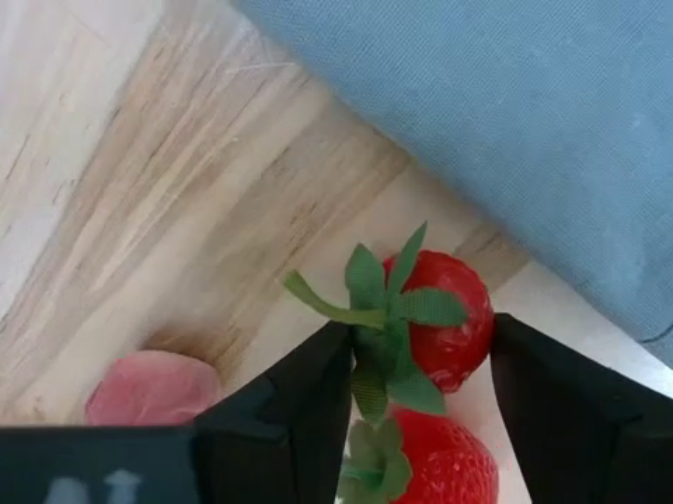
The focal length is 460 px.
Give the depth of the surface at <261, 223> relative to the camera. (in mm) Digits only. 113
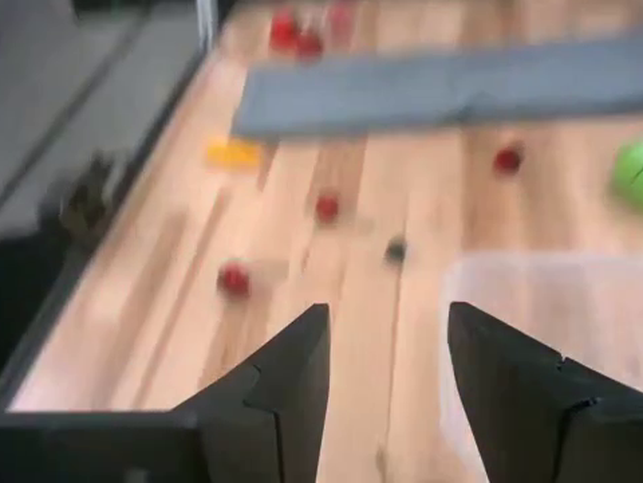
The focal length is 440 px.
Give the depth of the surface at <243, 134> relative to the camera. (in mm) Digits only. 447
